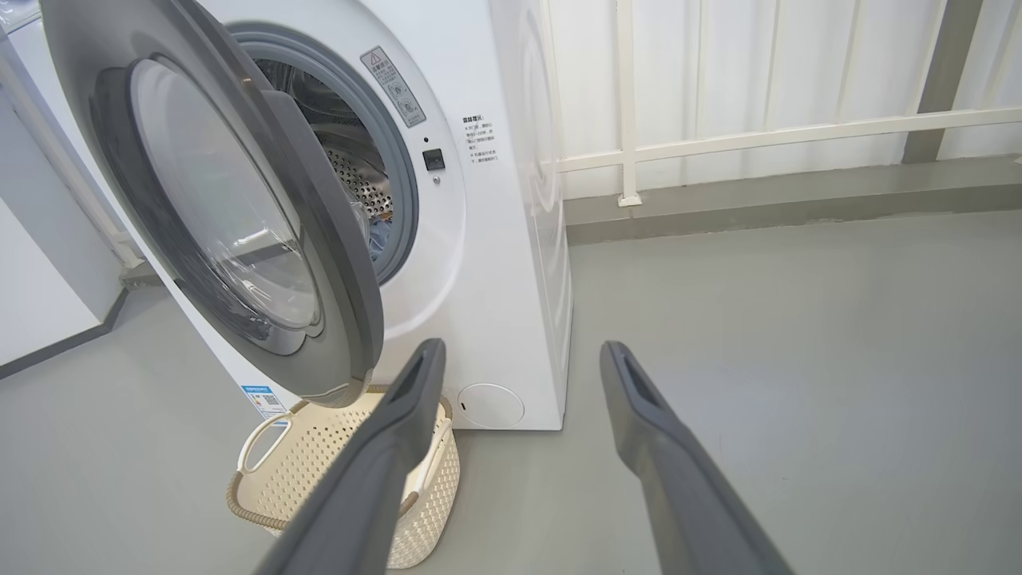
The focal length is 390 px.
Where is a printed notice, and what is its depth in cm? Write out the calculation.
Pixel: (481, 142)
Opposite edges: (476, 115), (484, 163)
Size in pixels = √((484 − 476)² + (163 − 115)²) = 49 px
Actual size ≈ 4.7 cm
Distance = focal length × actual size / size in pixels = 390 × 4.7 / 49 = 37.4 cm
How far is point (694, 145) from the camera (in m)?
1.10
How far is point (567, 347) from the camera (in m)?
0.71
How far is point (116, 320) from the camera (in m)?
1.35
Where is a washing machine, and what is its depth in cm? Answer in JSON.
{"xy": [292, 144], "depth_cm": 24.2}
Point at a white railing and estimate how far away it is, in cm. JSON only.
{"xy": [636, 152], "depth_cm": 112.1}
